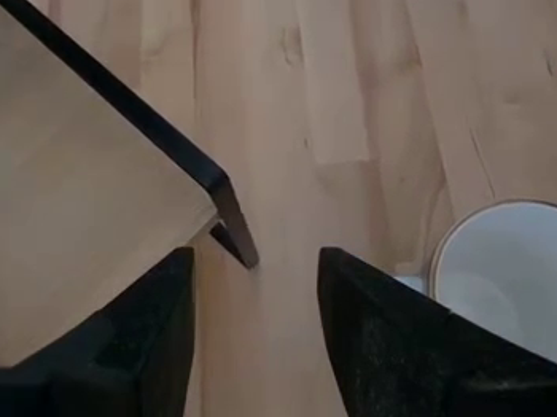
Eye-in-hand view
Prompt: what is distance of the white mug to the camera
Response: 24.9 cm

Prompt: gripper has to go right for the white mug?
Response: Yep

